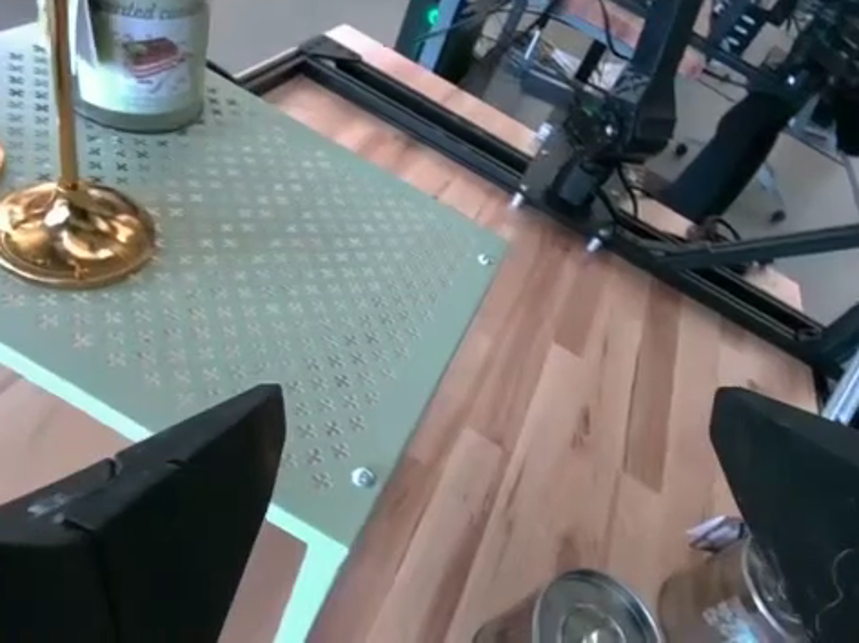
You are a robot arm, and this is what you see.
Determine the left-right offset of the gold holder at (68, 227) from the fingertips. I need it in centimeters. Roughly is fine. Left 17cm
I need the approach-axis distance from the fingertips to the gold holder at (68, 227). I need it in centimeters. Roughly is fine. 15cm
